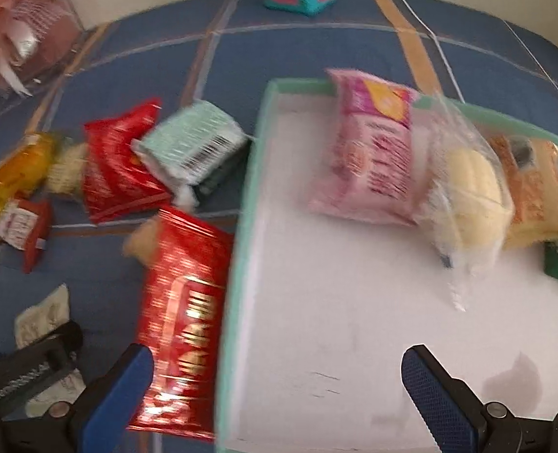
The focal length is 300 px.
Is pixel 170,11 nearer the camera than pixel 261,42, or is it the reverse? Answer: pixel 261,42
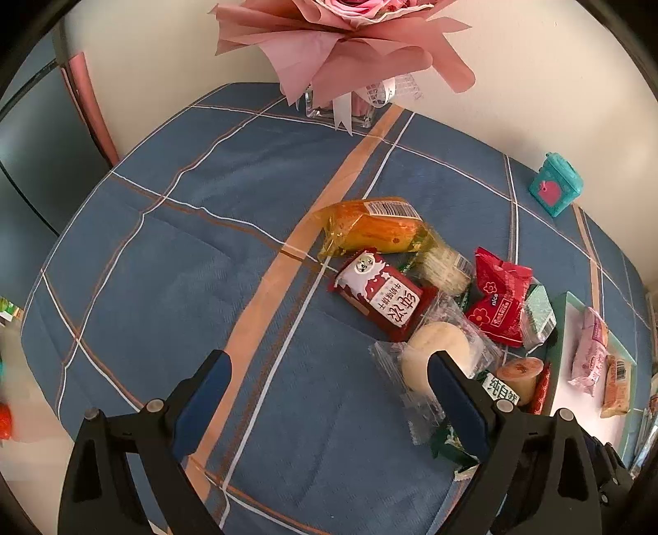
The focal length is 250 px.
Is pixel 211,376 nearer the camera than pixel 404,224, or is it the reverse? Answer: pixel 211,376
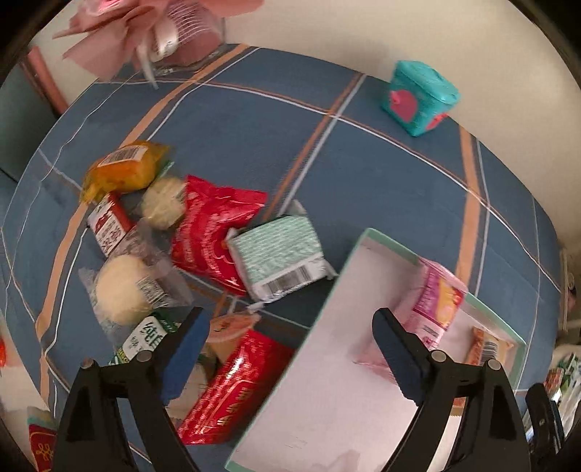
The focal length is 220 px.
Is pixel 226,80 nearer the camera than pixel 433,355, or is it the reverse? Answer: pixel 433,355
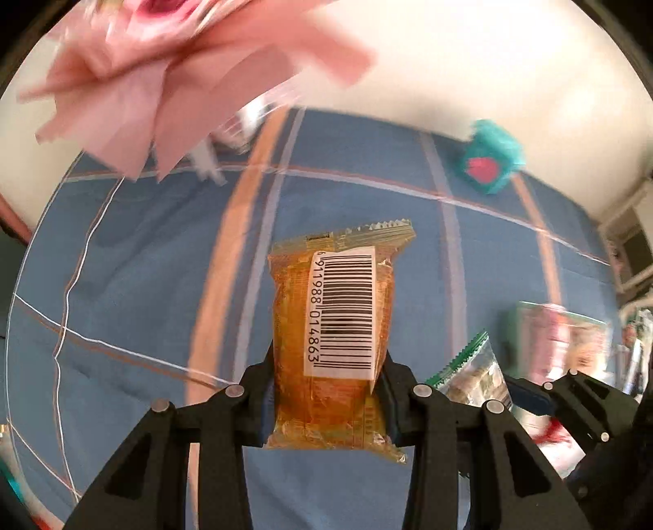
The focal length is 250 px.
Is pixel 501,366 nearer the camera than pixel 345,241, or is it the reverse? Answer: pixel 345,241
